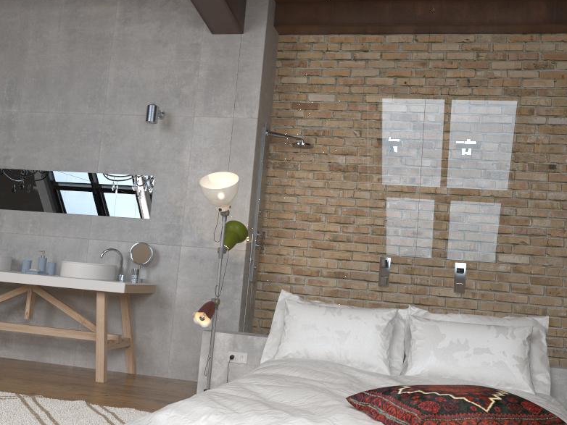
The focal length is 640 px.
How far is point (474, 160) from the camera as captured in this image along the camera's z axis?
4384mm

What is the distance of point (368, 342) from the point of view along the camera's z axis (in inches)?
150

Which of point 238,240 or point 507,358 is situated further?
point 238,240

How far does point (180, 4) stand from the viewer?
5761 mm

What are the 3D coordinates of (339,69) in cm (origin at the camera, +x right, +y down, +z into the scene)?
(41, -104, 468)

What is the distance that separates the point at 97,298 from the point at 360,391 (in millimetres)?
2661

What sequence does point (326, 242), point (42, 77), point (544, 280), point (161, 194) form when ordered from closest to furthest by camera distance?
point (544, 280)
point (326, 242)
point (161, 194)
point (42, 77)

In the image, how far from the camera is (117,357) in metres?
5.50

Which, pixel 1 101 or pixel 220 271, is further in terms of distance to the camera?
pixel 1 101

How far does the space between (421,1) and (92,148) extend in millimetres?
3111

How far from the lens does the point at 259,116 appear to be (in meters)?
4.79

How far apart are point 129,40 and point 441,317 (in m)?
3.74

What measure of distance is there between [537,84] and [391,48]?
1042 mm

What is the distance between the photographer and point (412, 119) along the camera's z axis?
14.8 feet

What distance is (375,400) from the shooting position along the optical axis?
2.46 metres

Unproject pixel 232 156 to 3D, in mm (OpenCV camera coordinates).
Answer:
(-381, -422, 4802)

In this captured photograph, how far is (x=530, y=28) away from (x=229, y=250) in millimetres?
2634

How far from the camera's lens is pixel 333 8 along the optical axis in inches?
187

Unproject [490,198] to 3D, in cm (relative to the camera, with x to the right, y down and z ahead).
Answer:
(140, -10, 433)

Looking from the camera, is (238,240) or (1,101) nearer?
(238,240)

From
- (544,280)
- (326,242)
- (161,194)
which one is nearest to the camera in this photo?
(544,280)

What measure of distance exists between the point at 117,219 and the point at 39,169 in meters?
0.92

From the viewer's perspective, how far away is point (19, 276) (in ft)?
17.0
